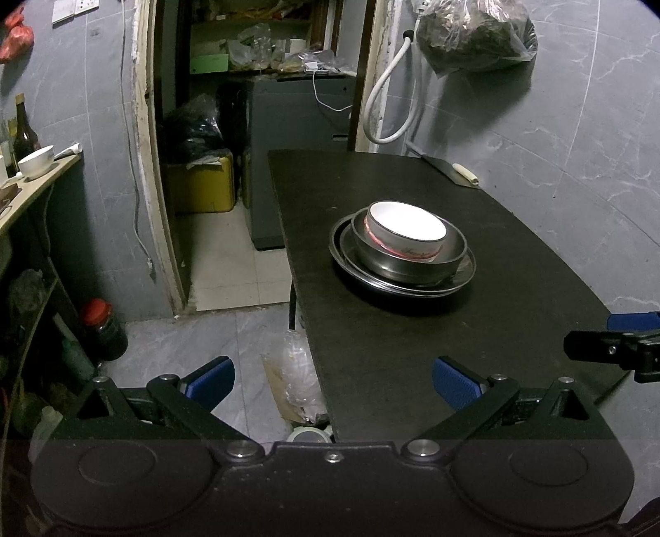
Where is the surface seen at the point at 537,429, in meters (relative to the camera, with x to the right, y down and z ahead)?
(0.051, 0.037, 0.058)

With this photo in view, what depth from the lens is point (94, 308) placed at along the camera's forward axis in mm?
874

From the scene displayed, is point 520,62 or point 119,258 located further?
point 119,258

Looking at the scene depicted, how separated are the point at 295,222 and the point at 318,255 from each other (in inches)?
3.17

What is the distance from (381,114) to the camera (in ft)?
2.903

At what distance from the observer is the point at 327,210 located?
450 mm

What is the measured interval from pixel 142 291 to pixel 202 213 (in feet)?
2.848

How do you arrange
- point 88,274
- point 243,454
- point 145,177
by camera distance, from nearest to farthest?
point 243,454 → point 145,177 → point 88,274

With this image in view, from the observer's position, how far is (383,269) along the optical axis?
28.9cm

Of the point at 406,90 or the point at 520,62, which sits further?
the point at 406,90

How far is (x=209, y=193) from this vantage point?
168.6cm

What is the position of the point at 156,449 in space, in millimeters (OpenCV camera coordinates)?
(-37, 35, 50)

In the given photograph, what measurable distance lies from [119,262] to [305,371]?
2.653ft

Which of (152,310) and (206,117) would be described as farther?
(206,117)

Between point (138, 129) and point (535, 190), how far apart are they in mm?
1036

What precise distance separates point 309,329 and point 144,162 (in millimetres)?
855

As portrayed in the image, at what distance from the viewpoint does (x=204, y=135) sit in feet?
4.884

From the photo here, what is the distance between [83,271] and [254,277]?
0.782 metres

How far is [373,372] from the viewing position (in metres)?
0.245

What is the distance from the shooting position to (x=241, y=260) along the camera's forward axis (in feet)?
4.860

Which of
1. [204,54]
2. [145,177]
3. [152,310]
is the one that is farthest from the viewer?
[204,54]

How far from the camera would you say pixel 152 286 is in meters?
1.054

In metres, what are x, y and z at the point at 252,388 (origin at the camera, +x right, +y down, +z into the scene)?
(-0.275, 0.362, 0.983)
